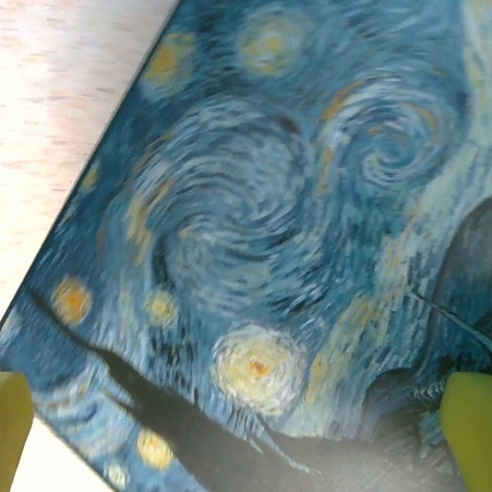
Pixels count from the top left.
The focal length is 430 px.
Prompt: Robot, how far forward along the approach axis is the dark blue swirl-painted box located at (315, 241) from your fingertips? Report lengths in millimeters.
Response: 23 millimeters

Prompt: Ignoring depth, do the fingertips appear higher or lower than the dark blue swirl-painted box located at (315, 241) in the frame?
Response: lower

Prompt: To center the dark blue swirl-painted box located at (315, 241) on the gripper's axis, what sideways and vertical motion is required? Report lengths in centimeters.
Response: right by 1.9 centimeters / up by 2.5 centimeters

